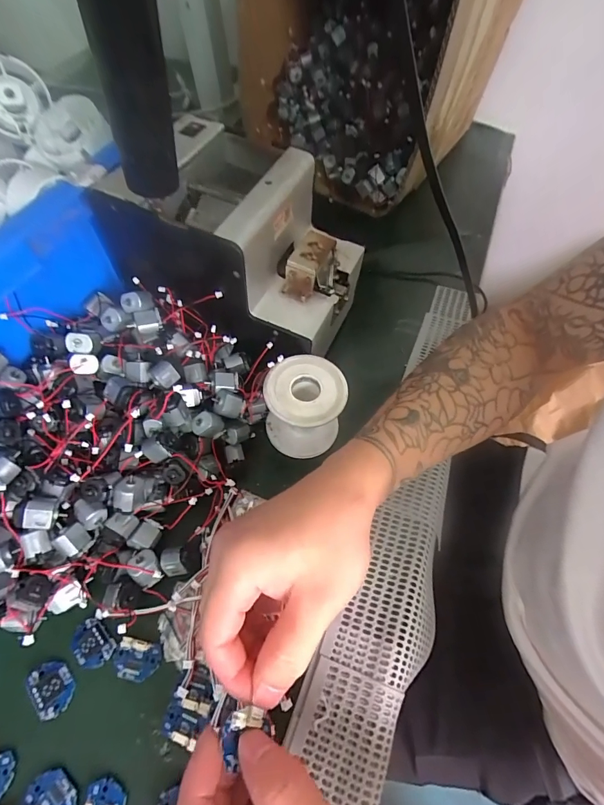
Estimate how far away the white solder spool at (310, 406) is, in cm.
32.4
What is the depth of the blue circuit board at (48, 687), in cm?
24.7
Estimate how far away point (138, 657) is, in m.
0.255
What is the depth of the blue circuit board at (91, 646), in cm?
25.8
